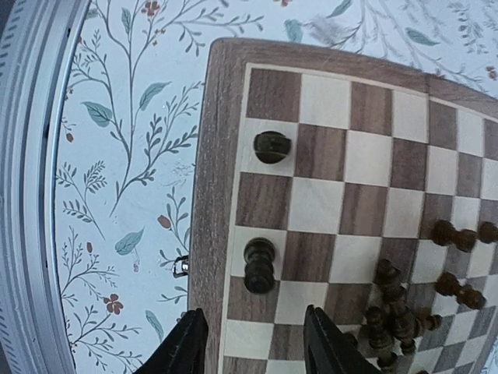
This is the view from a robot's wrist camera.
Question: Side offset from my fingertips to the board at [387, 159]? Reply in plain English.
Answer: Probably 0.082 metres to the right.

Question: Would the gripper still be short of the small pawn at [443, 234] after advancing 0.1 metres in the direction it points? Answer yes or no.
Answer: No.

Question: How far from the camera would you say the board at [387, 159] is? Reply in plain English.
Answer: The camera is 0.145 metres from the board at [387, 159].

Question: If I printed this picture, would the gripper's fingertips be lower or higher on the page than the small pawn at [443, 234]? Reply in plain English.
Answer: The gripper's fingertips are lower in the picture.

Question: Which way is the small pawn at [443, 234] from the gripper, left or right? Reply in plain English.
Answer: That's right.

